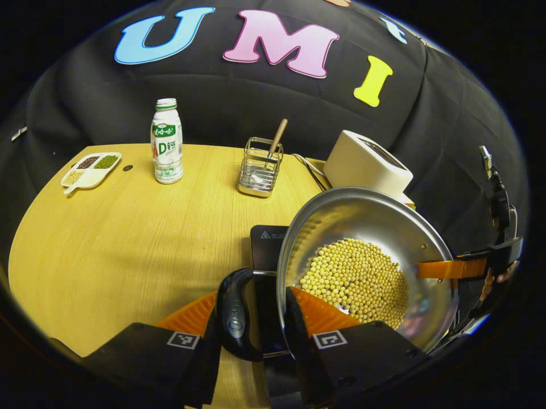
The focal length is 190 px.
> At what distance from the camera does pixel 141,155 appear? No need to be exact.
The depth is 40 centimeters.
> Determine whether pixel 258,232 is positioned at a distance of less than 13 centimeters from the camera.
No
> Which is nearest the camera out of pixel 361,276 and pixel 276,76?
That's pixel 361,276.
